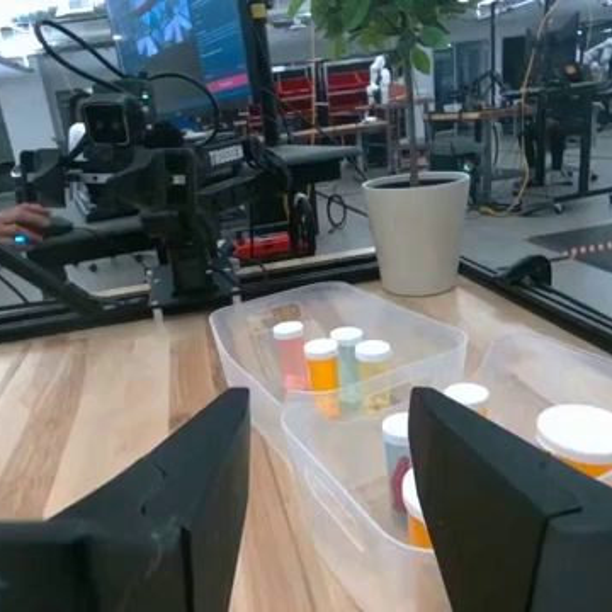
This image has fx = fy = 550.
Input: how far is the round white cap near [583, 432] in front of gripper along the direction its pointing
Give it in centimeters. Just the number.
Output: 14.9
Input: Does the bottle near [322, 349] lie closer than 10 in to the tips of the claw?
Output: No.
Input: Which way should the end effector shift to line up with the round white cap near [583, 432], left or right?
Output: right
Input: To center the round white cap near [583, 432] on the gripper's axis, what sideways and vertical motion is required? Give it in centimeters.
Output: right 15.6, then down 10.4
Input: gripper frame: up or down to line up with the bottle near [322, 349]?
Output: down
